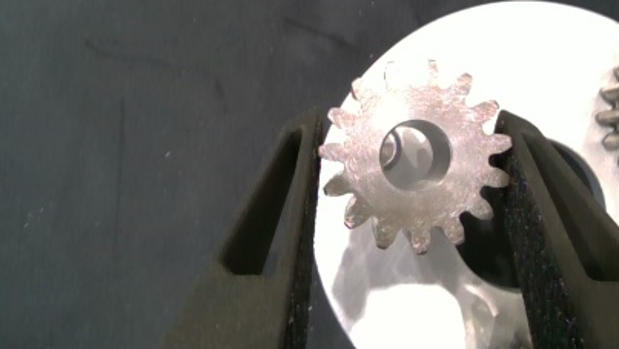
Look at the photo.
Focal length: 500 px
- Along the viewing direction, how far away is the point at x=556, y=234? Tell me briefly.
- Somewhere near 3.3 inches.
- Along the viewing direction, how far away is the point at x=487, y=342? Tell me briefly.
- Somewhere near 6.1 inches.
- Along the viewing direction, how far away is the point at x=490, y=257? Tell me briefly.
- Somewhere near 6.1 inches.
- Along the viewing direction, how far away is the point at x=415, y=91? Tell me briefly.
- Somewhere near 4.1 inches.
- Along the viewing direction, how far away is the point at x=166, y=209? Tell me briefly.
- Somewhere near 6.7 inches.
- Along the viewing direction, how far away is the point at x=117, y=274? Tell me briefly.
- Somewhere near 6.8 inches.
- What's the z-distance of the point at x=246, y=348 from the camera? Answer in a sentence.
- It's roughly 2.7 inches from the lens.
